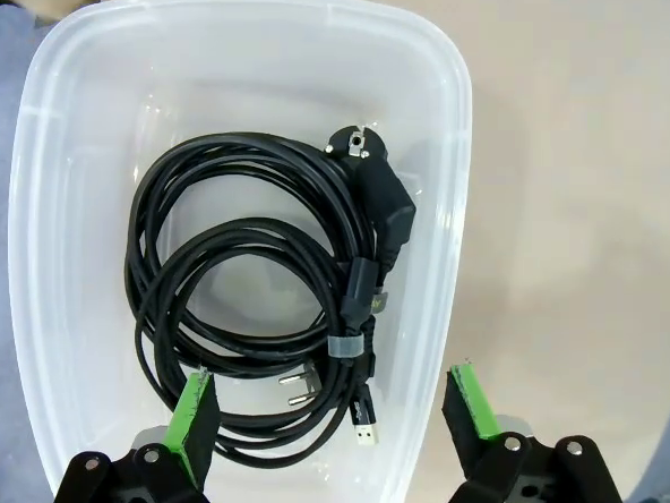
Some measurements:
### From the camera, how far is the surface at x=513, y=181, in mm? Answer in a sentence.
Relative to the camera, the surface at x=513, y=181 sits at a depth of 276 millimetres.

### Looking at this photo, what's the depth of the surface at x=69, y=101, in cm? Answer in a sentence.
In this image, the depth of the surface at x=69, y=101 is roughly 17.7 centimetres.

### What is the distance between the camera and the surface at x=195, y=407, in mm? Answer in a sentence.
Along the camera's viewing axis, the surface at x=195, y=407 is 112 millimetres out.

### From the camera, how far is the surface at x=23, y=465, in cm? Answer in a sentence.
The depth of the surface at x=23, y=465 is 123.8 centimetres.

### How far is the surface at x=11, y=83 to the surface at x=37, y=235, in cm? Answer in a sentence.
The direct distance between the surface at x=11, y=83 and the surface at x=37, y=235 works out to 138.4 centimetres.

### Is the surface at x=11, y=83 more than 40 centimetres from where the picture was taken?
yes

